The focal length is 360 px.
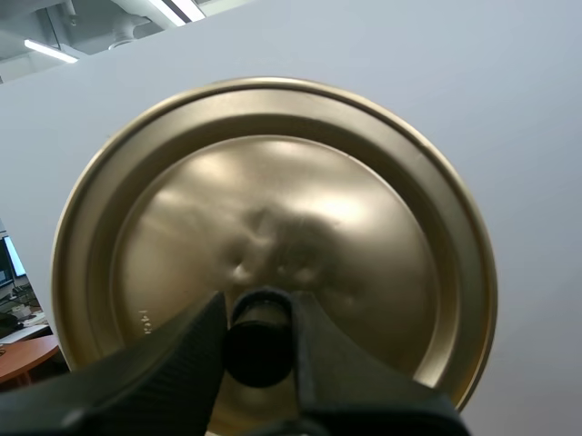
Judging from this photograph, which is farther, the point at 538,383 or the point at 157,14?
the point at 157,14

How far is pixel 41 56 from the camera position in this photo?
3592 mm

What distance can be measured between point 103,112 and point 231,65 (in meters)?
0.192

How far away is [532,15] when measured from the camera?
17.07 inches

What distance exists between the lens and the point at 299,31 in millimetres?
458

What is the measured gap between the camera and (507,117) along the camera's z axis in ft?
1.495

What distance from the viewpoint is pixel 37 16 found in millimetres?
3714

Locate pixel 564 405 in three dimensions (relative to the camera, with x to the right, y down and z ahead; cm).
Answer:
(39.5, 27.9, 52.0)

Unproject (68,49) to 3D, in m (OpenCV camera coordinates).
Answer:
(-2.480, -1.822, 3.793)

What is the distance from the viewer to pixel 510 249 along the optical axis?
19.04 inches

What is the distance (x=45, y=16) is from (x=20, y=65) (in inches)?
24.38

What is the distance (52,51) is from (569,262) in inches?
181.91

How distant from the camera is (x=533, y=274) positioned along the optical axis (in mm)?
488

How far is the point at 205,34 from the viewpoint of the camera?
18.29 inches

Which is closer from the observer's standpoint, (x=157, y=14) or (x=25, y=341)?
(x=25, y=341)

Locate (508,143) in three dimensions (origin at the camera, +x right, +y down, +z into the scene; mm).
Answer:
(278, -96, 461)

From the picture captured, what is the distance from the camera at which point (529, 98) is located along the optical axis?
450 millimetres

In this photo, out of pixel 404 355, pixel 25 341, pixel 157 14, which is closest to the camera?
pixel 404 355

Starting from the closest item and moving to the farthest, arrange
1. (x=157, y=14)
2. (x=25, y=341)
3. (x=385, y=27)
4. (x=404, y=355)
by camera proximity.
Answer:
(x=404, y=355), (x=385, y=27), (x=25, y=341), (x=157, y=14)

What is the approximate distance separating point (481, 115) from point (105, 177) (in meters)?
0.461

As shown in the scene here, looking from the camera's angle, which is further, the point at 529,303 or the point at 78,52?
the point at 78,52

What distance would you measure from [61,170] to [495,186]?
60.8cm

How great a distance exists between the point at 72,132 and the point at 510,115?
59.8cm
